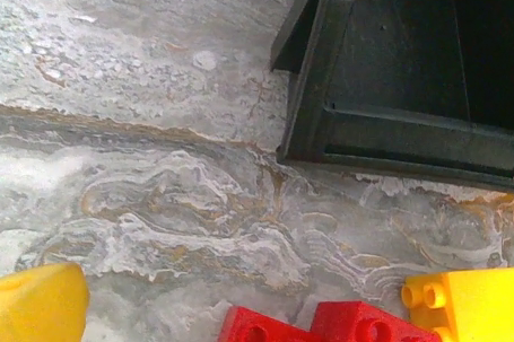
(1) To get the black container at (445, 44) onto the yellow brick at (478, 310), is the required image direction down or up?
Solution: Down.
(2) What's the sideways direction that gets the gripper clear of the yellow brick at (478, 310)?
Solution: Left.
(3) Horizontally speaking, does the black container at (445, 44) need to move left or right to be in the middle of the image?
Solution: Left.
